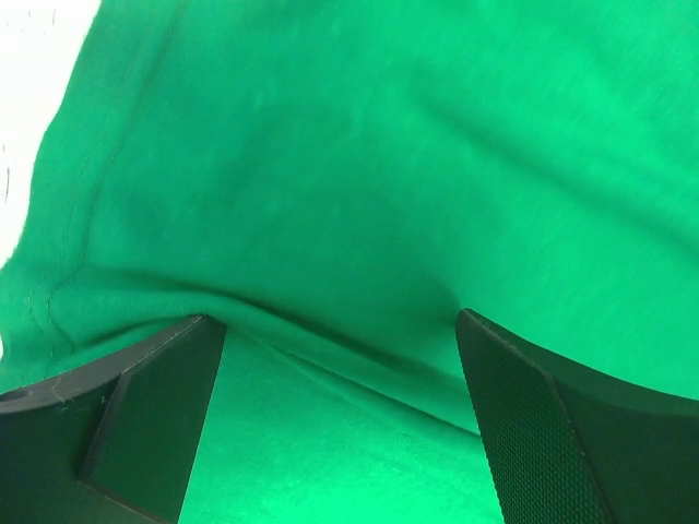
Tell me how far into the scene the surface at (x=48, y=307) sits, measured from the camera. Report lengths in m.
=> About 0.141 m.
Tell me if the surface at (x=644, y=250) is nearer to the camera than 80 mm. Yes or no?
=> No.
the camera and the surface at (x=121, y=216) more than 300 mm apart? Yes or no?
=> No.
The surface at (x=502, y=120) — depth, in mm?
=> About 128 mm.
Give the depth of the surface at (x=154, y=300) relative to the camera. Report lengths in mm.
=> About 142 mm.
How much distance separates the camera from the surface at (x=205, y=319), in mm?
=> About 133 mm.
